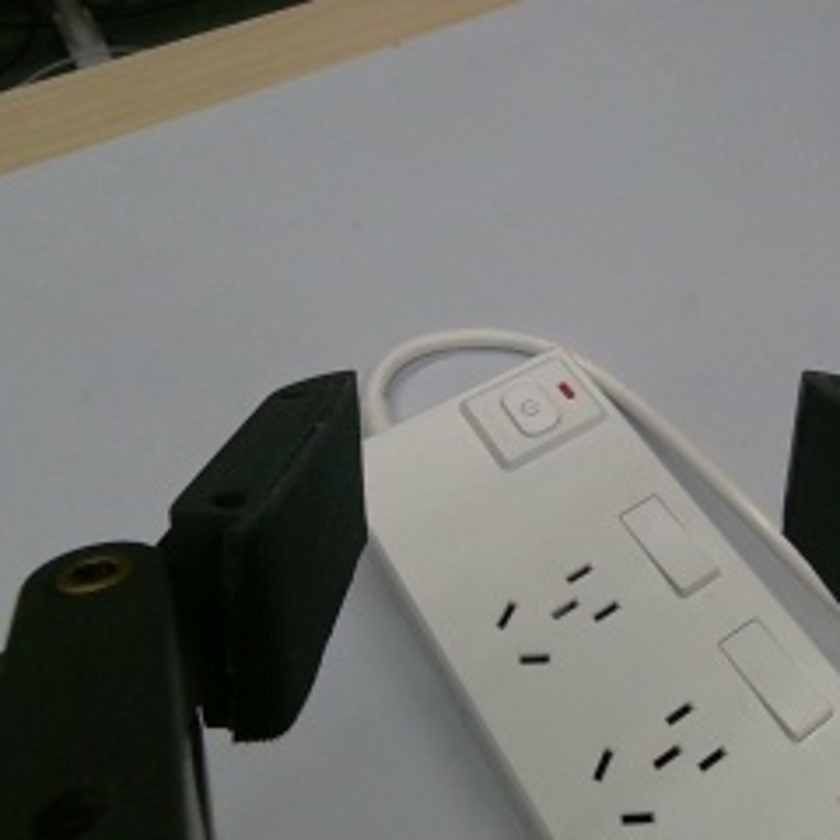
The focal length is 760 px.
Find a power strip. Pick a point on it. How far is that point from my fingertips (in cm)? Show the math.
Where the fingertips would meet: at (596, 434), depth ≈ 11.2 cm
Power strip: at (670, 715), depth ≈ 18.9 cm
Forward = object depth − fingertip depth = 18.9 − 11.2 = 7.7 cm
Right of the fingertips ≈ 2.5 cm
Down from the fingertips ≈ 7.2 cm
Straight-line distance = √(forward² + right² + down²) = √(7.7² + 2.5² + 7.2²) = 10.8 cm
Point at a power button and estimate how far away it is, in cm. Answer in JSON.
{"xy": [530, 411], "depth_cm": 23.6}
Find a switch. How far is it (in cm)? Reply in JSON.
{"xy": [792, 701], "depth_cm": 19.0}
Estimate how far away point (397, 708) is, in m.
0.212
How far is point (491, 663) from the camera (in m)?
0.196
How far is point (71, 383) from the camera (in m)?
0.269
